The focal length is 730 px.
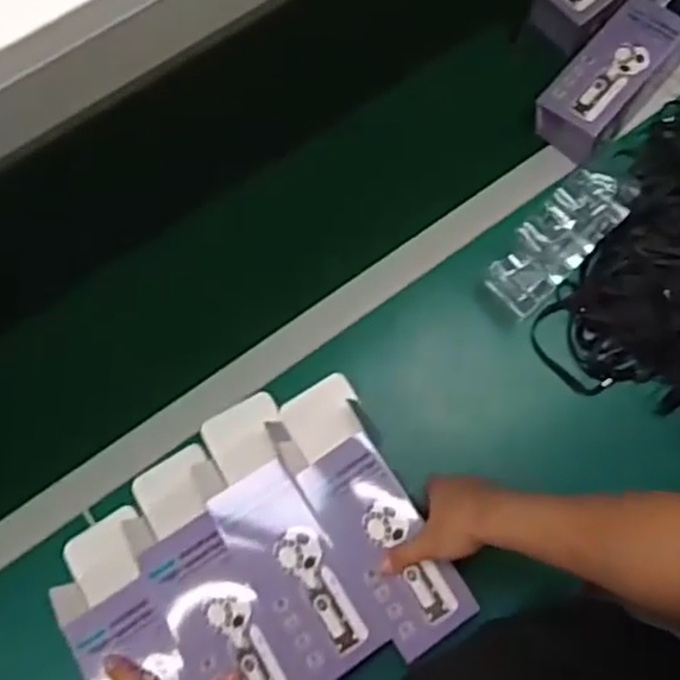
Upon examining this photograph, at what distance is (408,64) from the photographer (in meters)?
0.882

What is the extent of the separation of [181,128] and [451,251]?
0.334 metres

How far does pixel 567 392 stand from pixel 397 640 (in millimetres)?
285

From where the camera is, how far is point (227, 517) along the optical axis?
698 mm

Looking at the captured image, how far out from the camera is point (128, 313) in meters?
0.845

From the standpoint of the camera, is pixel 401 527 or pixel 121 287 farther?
pixel 121 287

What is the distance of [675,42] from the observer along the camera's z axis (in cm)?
74.5

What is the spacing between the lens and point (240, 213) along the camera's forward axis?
0.898 m

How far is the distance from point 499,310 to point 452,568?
265 mm

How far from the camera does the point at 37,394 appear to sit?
31.63 inches

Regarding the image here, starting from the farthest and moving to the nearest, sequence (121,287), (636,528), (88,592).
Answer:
(121,287), (88,592), (636,528)

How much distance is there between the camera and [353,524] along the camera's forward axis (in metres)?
0.688

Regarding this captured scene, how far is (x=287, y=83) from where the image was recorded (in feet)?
2.813

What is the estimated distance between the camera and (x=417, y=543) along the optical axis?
65.9 centimetres

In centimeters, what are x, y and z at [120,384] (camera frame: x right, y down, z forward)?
(-23.5, 4.4, 84.2)

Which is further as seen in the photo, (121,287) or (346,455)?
(121,287)

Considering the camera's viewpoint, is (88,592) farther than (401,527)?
Yes

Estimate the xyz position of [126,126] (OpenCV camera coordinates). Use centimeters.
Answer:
(-22.5, -23.1, 79.5)

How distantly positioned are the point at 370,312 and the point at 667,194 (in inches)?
13.73

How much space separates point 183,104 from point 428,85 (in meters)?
0.302

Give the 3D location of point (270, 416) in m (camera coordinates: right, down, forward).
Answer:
(-0.067, 0.075, 0.773)

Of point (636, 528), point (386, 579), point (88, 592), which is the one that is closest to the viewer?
point (636, 528)

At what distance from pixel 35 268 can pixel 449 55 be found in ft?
1.768
